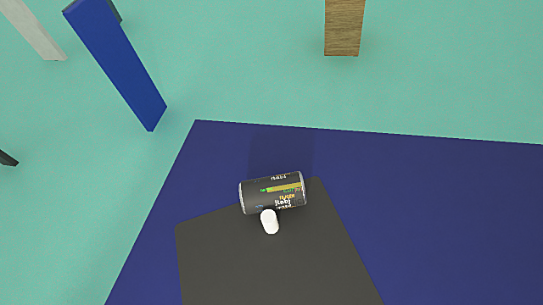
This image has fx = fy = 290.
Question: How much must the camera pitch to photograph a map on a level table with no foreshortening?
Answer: 38 deg.

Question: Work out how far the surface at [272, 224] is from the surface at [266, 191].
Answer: 60 millimetres.

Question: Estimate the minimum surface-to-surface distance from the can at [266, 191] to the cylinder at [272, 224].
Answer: 7 millimetres.

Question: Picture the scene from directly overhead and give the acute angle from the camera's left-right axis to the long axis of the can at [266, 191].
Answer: 7 deg.

